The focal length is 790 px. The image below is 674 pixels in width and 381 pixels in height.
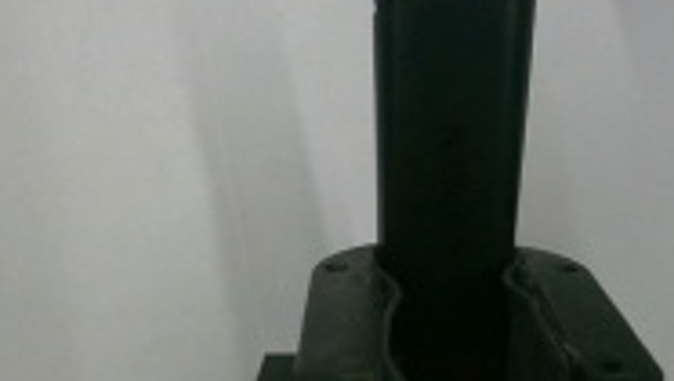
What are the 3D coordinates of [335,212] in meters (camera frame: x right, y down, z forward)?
(0.000, 0.004, 0.149)

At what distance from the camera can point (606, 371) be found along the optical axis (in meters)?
0.069

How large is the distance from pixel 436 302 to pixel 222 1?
93 mm

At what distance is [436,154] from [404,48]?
0.011 m

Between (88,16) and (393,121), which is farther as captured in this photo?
(88,16)

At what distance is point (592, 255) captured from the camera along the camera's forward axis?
5.84 inches

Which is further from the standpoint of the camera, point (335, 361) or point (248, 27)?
point (248, 27)

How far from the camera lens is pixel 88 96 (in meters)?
0.153

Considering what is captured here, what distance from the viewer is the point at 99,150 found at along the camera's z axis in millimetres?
151

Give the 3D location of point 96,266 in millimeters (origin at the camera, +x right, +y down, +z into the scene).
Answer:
(-44, 14, 146)

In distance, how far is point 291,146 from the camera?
151 millimetres

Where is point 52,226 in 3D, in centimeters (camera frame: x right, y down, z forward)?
(-5.2, 0.7, 14.7)

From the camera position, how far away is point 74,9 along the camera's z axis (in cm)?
15.6

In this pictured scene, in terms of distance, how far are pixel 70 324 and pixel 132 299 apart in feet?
0.039

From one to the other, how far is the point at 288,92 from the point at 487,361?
82 millimetres

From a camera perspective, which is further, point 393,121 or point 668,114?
point 668,114

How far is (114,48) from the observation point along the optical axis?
0.508ft

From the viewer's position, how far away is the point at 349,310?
0.080 m

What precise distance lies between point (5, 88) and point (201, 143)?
3.8cm

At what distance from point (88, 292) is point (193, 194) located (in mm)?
26

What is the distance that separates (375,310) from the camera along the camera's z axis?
3.15 inches
